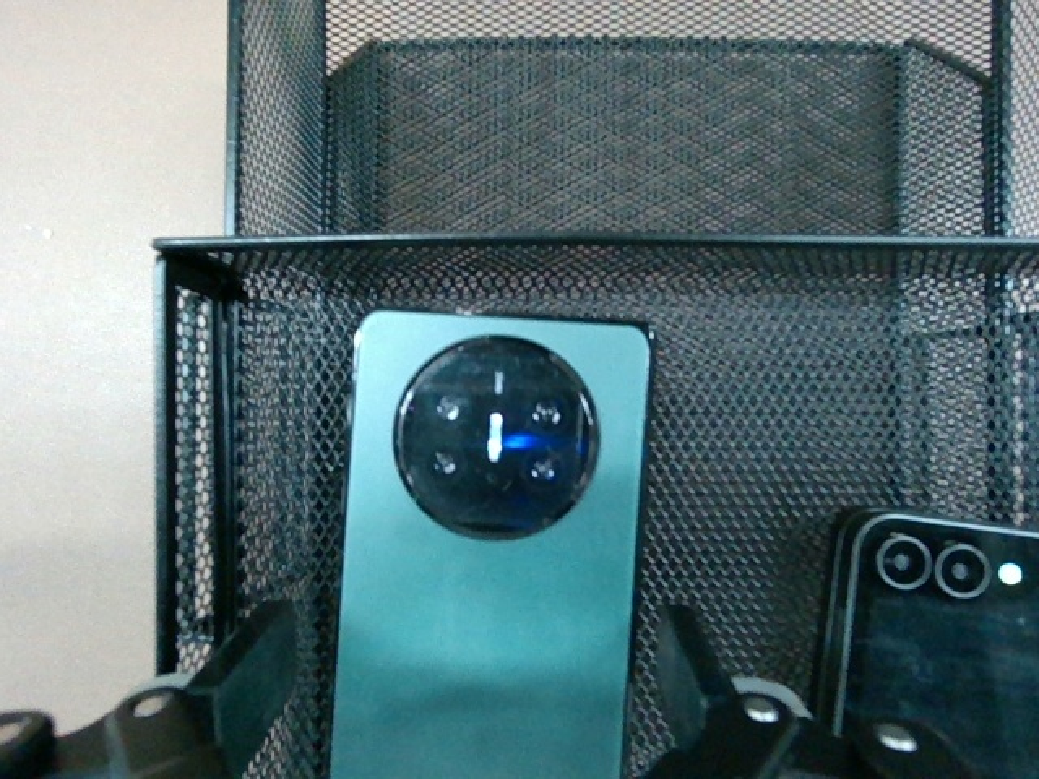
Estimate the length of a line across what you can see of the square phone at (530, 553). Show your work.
Real size ≈ 6.4 cm
Endpoints: (345, 543), (635, 560)
Apparent size = √((635 − 345)² + (560 − 543)²) = 290 px
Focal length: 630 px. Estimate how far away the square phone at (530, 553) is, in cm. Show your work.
Distance from the camera = focal length × real size / apparent size = 630 × 6.4 / 290 = 13.9 cm
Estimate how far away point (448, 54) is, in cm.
28.7
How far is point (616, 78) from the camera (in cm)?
28.6
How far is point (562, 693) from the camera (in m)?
0.138
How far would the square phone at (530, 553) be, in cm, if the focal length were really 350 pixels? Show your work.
Distance from the camera = focal length × real size / apparent size = 350 × 6.4 / 290 = 7.7 cm
